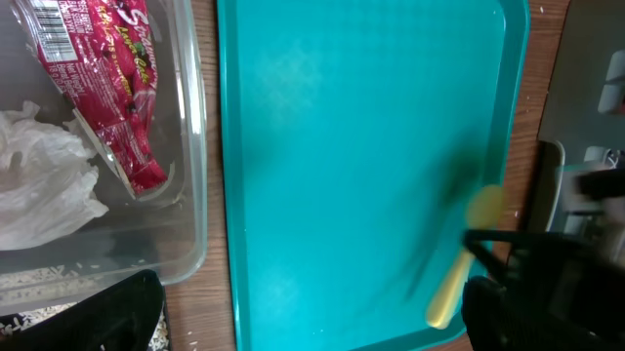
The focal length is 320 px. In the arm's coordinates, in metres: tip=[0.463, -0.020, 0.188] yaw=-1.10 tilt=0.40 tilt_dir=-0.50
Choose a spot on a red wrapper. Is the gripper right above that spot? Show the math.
Red wrapper: pixel (90, 33)
Spot straight below the gripper: (238, 165)
Error right in the picture ≈ -0.091 m
Error up in the picture ≈ 0.095 m
Picture right, in the arm's axes = (cos(yaw), sin(yaw)) = (cos(-1.10), sin(-1.10)) = (0.454, -0.891)
Picture up, in the arm's axes = (-sin(yaw), cos(yaw)) = (0.891, 0.454)
Move = error right * picture right + error up * picture up = -0.091 * (0.454, -0.891) + 0.095 * (0.891, 0.454) = (0.043, 0.124) m
Goal = tip + move = (0.463, -0.020) + (0.043, 0.124) = (0.506, 0.104) m
Distance to move = sqrt(0.043^2 + 0.124^2) = 0.131 m
Lined up (within 0.02 m)? 0.131 >= 0.02, so no
